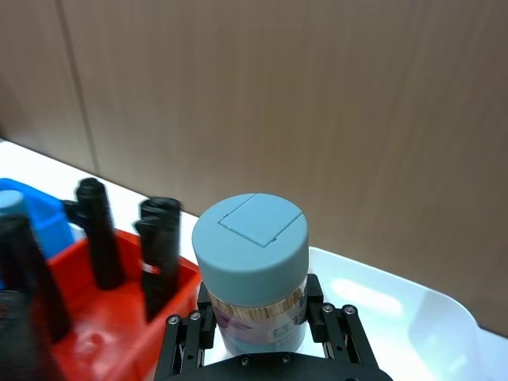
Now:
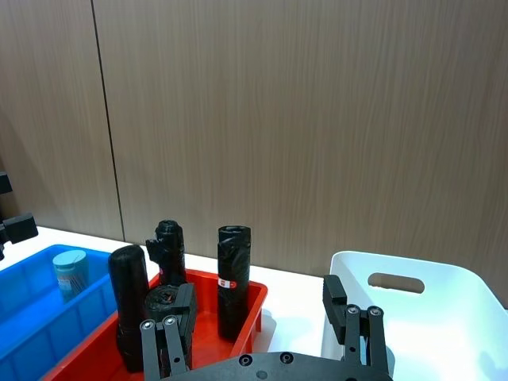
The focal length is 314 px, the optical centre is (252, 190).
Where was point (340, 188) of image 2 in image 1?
[326, 159]
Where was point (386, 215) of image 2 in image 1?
[380, 203]
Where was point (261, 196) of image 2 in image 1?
[233, 152]
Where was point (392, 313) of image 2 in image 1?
hidden
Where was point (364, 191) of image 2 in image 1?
[357, 168]
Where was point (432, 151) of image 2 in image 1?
[463, 130]
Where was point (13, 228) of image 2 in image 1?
out of view
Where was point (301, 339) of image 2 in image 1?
hidden
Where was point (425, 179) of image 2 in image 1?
[441, 168]
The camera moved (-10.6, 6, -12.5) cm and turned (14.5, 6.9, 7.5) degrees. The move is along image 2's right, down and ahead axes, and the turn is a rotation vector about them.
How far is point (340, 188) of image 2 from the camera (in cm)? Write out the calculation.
Same point in image 1: (326, 159)
Lens distortion: small
Without the rotation = (326, 159) rotated by (-14.5, -6.9, -7.5) degrees = (288, 232)
Shift in x = 288 − 340 = -52 px
Pixels from centre = 288 − 252 = 36 px
Depth = (focal length × move right − pixels from centre × move ahead) / shift = (314 × (-10.6) − 36 × (-12.5)) / (-52) = (-3328.4 − (-450)) / (-52) = -2878.4 / (-52) = 55.4 cm
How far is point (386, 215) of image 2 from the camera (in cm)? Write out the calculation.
Same point in image 1: (380, 203)
Lens distortion: small
Without the rotation = (380, 203) rotated by (-14.5, -6.9, -7.5) degrees = (347, 268)
Shift in y = 268 − 215 = 53 px
Pixels from centre = 268 − 190 = 78 px
Depth = (focal length × move down − pixels from centre × move ahead) / shift = (314 × 6 − 78 × (-12.5)) / 53 = (1884 − (-975)) / 53 = 2859 / 53 = 53.9 cm
